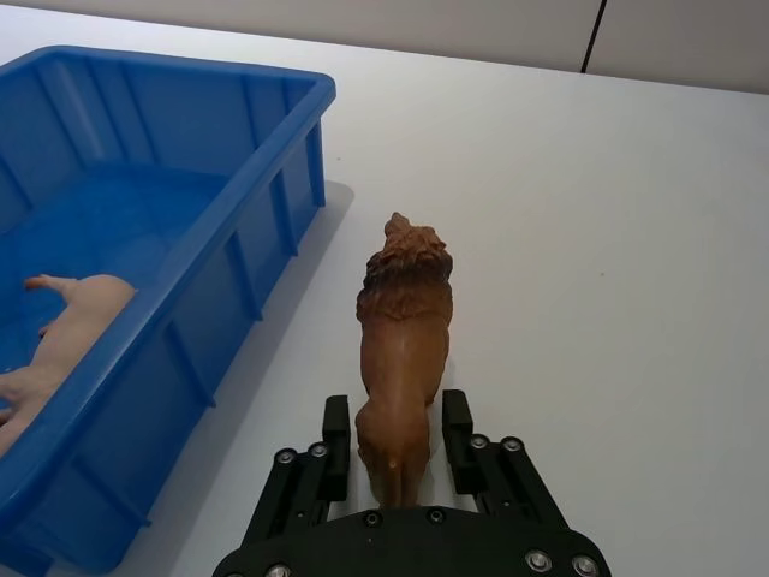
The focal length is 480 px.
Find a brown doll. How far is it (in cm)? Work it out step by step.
Location: (401, 335)
Edge pixels: (361, 360), (446, 360)
Span in pixels = 446 - 361 = 85 px
True span ~ 3.0 cm
Distance = focal length * true span / span in pixels = 480 * 3.0 / 85 = 16.9 cm
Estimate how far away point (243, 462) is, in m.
0.18
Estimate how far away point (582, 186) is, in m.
0.31
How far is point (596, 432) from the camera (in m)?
0.19
